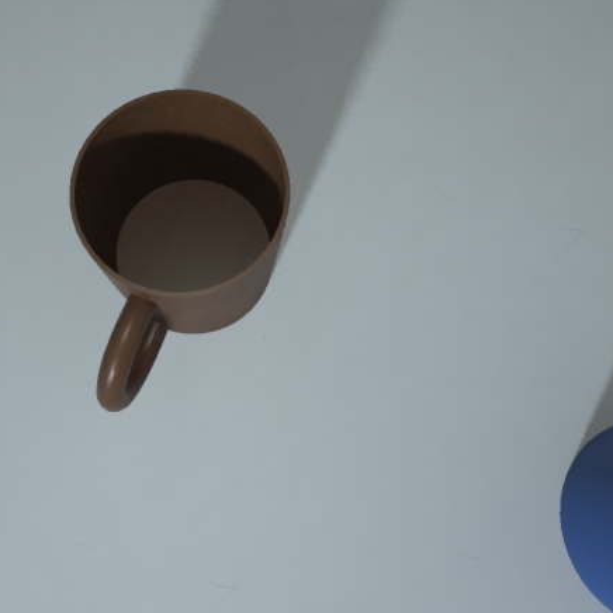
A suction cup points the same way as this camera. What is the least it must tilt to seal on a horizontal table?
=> ~12°
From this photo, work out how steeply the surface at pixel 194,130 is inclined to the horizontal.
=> ~90°
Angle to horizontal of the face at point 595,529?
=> ~88°
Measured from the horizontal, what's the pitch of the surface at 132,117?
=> ~90°
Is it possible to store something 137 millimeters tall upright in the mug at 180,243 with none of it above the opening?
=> no
